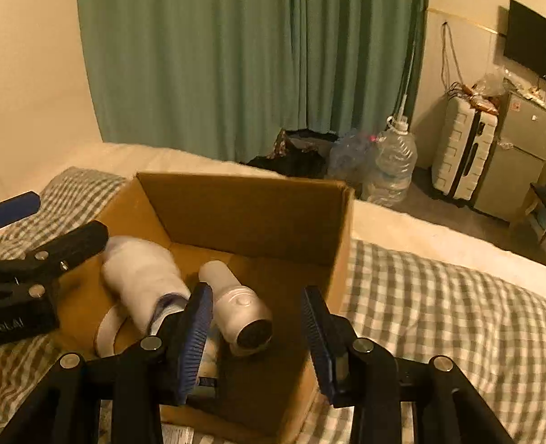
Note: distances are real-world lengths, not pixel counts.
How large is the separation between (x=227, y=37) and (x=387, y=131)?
946 mm

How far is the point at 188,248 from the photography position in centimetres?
33.1

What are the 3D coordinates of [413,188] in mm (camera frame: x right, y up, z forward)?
(917, 215, 1640)

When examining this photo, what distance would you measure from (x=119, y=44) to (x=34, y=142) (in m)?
0.434

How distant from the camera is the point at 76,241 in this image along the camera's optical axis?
0.123m

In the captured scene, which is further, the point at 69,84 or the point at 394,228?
the point at 69,84

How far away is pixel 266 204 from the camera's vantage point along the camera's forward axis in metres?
0.251

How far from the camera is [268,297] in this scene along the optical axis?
27.1 centimetres

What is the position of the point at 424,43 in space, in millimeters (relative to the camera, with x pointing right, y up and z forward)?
(1029, 1174, 1373)

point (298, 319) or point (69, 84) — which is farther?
point (69, 84)

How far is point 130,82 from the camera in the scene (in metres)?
0.776

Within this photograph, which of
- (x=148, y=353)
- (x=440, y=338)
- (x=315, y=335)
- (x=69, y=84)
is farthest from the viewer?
(x=69, y=84)

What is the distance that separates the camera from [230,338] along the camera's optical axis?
206 mm

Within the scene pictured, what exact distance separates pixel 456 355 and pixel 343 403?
19.6cm

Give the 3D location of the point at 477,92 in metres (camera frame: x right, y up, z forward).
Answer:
(1.291, 0.796, 1.247)

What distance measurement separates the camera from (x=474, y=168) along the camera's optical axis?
4.302 feet

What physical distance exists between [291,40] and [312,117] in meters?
0.642

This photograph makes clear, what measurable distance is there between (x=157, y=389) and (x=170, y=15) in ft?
3.723

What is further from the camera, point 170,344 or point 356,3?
point 356,3

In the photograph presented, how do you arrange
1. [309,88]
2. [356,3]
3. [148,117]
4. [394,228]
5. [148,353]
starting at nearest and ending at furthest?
[148,353], [394,228], [148,117], [356,3], [309,88]

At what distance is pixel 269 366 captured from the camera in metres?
0.221

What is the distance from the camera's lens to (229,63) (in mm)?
1218

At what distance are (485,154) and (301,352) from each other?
5.396 feet
